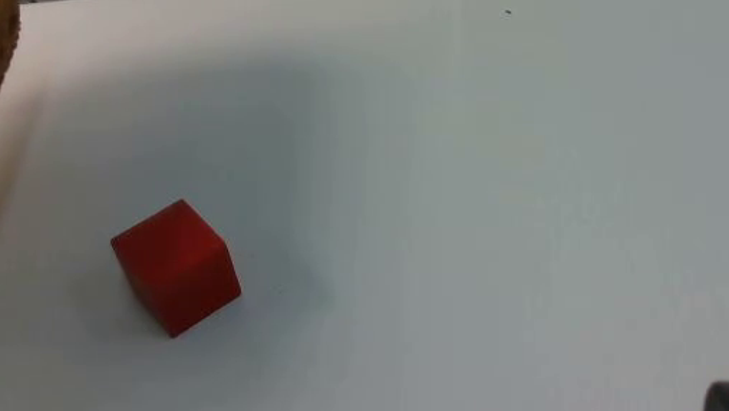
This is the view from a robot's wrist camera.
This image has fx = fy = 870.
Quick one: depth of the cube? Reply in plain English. I'd say 49.7 cm.
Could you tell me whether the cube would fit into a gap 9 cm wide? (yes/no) Yes
